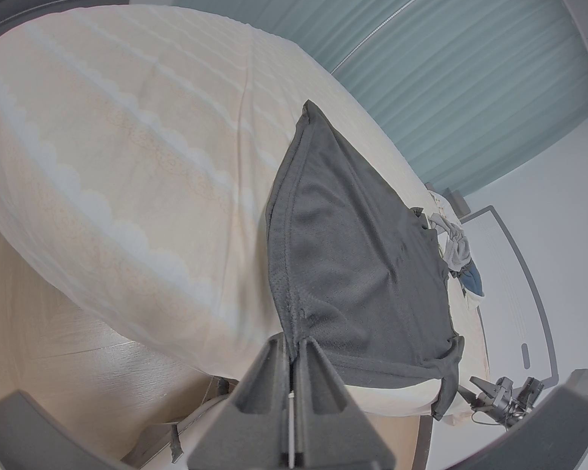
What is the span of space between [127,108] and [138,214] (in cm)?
9.6

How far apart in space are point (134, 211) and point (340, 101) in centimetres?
76.4

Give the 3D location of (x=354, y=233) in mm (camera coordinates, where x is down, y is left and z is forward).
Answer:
(-2, -71, 225)

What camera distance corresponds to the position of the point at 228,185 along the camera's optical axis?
5.62 inches

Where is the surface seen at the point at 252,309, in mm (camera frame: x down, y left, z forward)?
(48, 27, 120)

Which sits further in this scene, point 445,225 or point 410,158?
point 410,158

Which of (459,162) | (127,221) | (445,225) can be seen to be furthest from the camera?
(459,162)

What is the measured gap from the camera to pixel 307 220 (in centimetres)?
18.3

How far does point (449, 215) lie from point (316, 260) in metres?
1.397

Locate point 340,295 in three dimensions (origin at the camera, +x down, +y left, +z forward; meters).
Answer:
(0.055, -0.043, 0.170)

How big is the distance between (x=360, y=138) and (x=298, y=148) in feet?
1.216

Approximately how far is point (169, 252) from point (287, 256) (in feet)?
0.254

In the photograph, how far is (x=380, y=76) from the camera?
1146mm

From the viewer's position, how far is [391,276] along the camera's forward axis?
0.817 ft

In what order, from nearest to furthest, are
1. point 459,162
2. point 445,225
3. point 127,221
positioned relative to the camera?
1. point 127,221
2. point 445,225
3. point 459,162

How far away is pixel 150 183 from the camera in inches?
4.08

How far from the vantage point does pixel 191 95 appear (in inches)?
6.14

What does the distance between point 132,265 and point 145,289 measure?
0.015m

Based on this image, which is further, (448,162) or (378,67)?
(448,162)

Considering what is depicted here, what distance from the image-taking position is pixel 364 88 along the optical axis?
124.5 cm

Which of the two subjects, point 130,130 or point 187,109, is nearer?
point 130,130

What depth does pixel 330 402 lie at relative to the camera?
4.8 centimetres

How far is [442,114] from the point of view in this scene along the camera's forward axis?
1.187 metres
